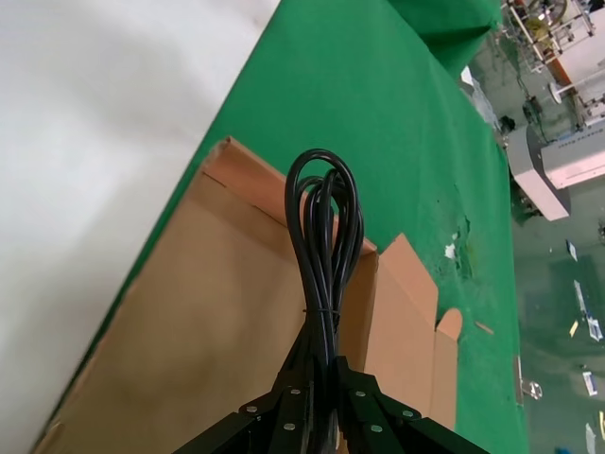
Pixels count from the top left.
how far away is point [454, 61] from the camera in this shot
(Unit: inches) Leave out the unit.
51.3
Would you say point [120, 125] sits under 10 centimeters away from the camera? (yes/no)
no
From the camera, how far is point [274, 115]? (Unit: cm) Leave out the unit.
39.7
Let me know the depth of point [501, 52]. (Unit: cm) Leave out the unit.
432.5
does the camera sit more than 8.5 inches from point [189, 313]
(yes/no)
yes
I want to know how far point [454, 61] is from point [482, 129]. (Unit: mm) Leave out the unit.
642
